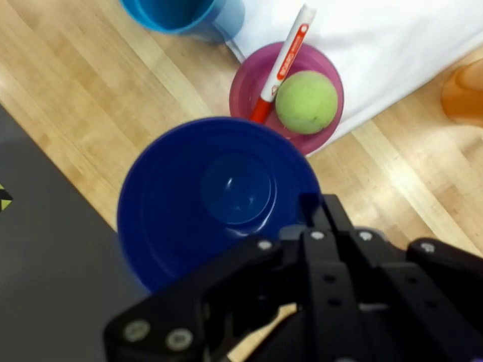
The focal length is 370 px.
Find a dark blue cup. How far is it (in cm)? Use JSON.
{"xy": [169, 201], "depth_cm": 20.2}
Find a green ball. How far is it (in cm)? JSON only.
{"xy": [307, 102], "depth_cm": 36.4}
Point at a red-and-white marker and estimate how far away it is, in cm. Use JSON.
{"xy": [285, 62], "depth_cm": 37.4}
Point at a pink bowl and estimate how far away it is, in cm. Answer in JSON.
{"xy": [244, 98], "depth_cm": 40.6}
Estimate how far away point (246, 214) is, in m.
0.217
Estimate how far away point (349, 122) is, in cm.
42.2
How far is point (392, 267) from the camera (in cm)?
10.1
